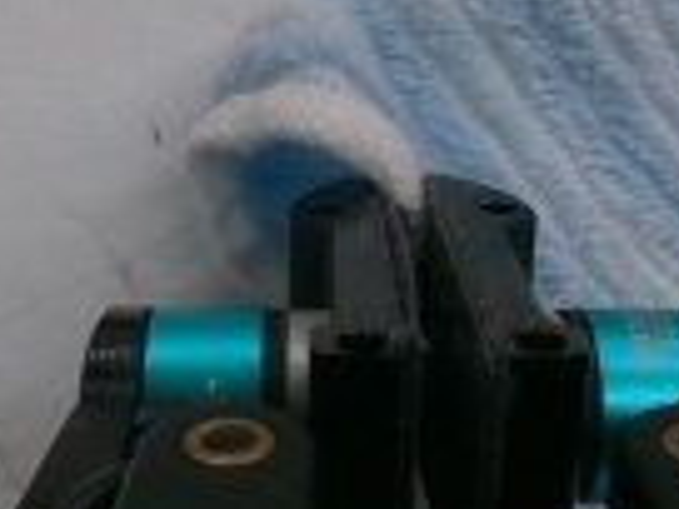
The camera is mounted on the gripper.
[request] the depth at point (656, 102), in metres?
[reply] ~0.141 m.
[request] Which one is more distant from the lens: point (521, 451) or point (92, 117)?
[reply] Point (92, 117).
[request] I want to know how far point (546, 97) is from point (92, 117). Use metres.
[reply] ~0.057 m.
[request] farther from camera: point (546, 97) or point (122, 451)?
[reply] Point (546, 97).
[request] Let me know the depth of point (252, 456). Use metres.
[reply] ~0.070 m.
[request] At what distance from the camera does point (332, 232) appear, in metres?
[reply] ~0.093 m.
